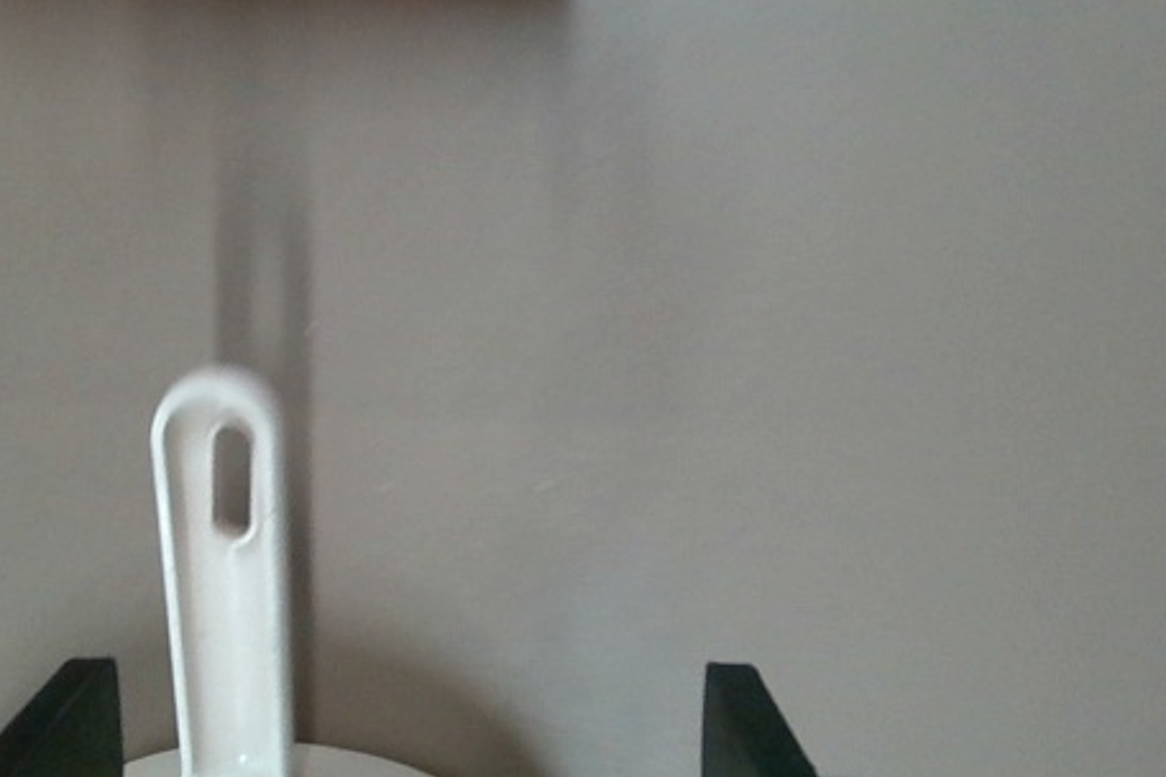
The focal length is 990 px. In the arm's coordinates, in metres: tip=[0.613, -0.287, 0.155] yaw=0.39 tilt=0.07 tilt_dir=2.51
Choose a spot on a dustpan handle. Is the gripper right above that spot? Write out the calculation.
Dustpan handle: at (223, 571)
Going straight down, the gripper lands at: (460, 518)
Gap right in the picture ≈ -0.074 m
Gap up in the picture ≈ -0.013 m
Picture right, in the arm's axes = (cos(yaw), sin(yaw)) = (cos(0.39), sin(0.39)) = (0.925, 0.380)
Picture up, in the arm's axes = (-sin(yaw), cos(yaw)) = (-0.380, 0.925)
Move = gap right · picture right + gap up · picture up = -0.074 · (0.925, 0.380) + (-0.013) · (-0.380, 0.925) = (-0.064, -0.040) m
New position = tip + move = (0.613, -0.287) + (-0.064, -0.040) = (0.549, -0.327) m
Length of the move = √((-0.064)² + (-0.040)²) = 0.075 m
Lined up (within 0.02 m)? 0.075 ≥ 0.02, so no
